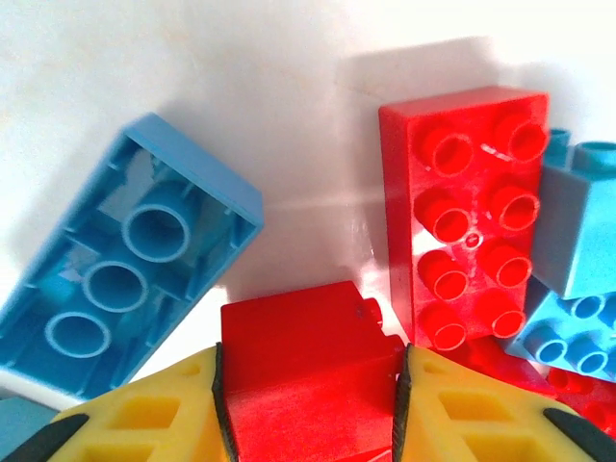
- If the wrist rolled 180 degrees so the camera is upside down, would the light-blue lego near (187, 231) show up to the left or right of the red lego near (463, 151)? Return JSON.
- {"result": "right"}
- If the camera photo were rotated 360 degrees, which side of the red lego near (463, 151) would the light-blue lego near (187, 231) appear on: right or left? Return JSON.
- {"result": "left"}
